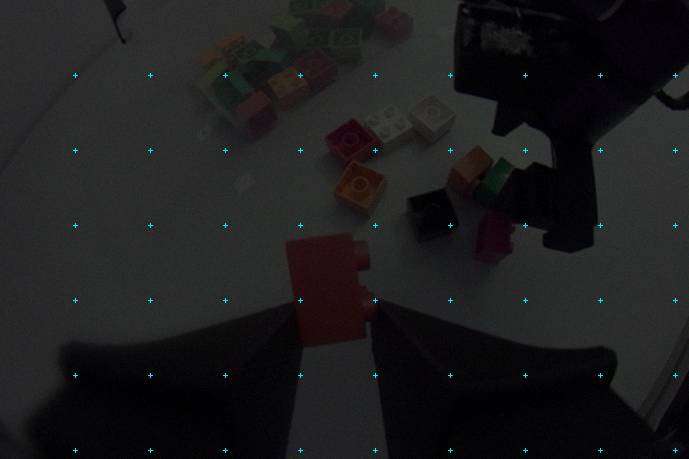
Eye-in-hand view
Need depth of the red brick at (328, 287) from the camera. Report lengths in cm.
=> Maybe 9.1 cm.
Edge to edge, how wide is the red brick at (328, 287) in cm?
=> Just about 1.9 cm.
